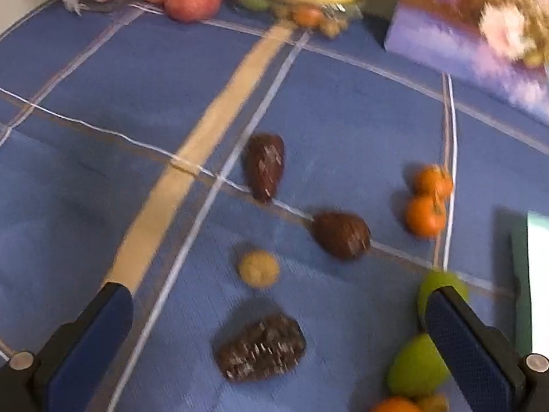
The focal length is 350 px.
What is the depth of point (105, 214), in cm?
25.2
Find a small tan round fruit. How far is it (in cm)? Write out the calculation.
Location: (259, 269)
Edges: (238, 269), (279, 269)
Apparent size = 279 − 238 = 41 px
Actual size ≈ 2.8 cm
Depth = focal length × actual size / apparent size = 350 × 2.8 / 41 = 23.9 cm
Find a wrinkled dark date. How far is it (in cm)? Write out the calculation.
Location: (265, 157)
Edges: (264, 133), (264, 201)
Apparent size = 201 − 133 = 68 px
Actual size ≈ 5.4 cm
Depth = focal length × actual size / apparent size = 350 × 5.4 / 68 = 27.8 cm
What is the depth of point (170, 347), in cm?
20.5
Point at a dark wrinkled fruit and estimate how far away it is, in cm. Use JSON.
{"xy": [269, 346], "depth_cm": 19.4}
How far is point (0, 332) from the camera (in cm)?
18.2
